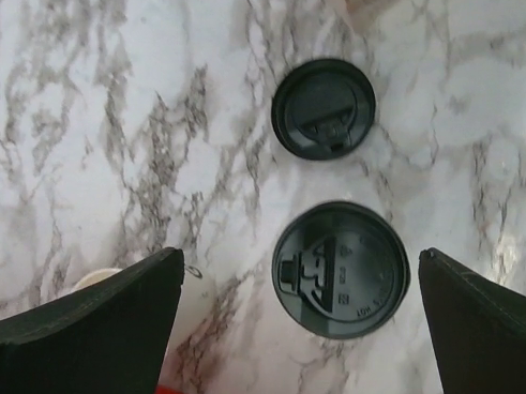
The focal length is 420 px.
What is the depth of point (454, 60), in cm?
36.0
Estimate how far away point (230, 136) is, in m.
0.400
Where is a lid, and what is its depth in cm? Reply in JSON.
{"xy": [340, 261], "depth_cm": 26.4}
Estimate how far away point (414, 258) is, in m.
0.372
